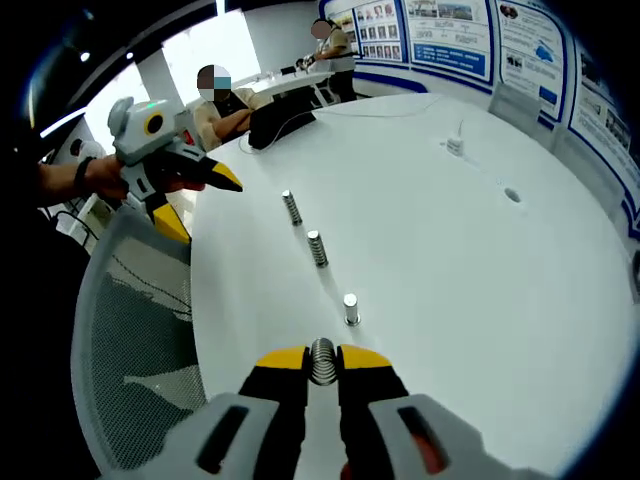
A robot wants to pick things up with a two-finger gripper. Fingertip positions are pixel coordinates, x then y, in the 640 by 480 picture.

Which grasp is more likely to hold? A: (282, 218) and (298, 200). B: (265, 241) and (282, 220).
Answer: A

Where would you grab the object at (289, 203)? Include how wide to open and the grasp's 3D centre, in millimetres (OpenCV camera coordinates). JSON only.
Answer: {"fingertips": [[281, 213], [304, 205]], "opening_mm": 35, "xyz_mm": [-45, -55, 296]}

